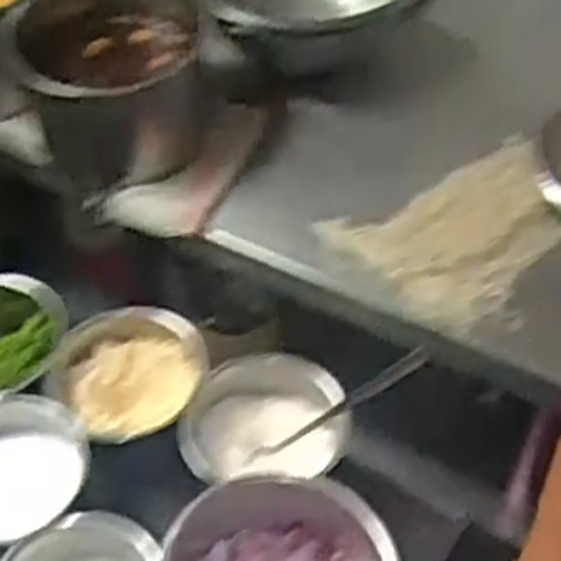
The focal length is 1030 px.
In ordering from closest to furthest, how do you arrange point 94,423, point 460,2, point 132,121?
point 94,423, point 132,121, point 460,2

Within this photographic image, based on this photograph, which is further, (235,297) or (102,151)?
(235,297)

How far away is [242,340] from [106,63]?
1.054ft

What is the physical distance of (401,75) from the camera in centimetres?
103.4

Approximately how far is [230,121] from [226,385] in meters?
0.258

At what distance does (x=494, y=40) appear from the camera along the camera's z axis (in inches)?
42.99

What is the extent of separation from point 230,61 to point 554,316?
37.0 cm

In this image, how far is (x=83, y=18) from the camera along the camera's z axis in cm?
93.6

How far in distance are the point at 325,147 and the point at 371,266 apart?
0.203 metres

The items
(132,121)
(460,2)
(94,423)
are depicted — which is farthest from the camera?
(460,2)

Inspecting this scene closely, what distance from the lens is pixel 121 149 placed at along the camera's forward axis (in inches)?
36.28

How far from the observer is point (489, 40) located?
108.7 centimetres

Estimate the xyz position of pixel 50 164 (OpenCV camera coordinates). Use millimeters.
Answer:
(-209, -105, 942)

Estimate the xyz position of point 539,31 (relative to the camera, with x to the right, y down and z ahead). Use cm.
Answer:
(26.2, -25.0, 111.4)

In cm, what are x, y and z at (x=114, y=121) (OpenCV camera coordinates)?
(-14.1, -13.3, 88.5)

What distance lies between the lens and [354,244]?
860mm

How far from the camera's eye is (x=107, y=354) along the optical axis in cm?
82.9

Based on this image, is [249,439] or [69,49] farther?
[69,49]

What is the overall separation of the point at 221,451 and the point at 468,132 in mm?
499

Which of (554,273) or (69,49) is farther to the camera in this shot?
(69,49)

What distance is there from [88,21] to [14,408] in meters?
0.369

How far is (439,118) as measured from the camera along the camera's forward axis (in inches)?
42.75

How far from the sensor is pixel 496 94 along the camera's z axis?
43.77 inches
